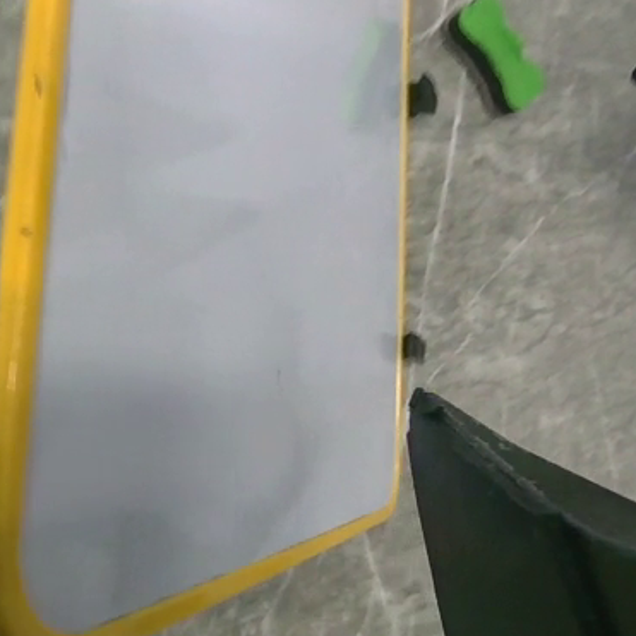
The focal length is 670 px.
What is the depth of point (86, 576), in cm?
13.5
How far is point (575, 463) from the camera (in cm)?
44.6
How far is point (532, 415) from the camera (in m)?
0.432
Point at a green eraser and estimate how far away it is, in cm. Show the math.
Pixel: (480, 31)
Opposite edges: (467, 5), (528, 103)
Size in the image = √((528 - 467)² + (103 - 5)²) = 115 px
Real size ≈ 7.2 cm
Depth = focal length × real size / size in the image = 670 × 7.2 / 115 = 41.9 cm
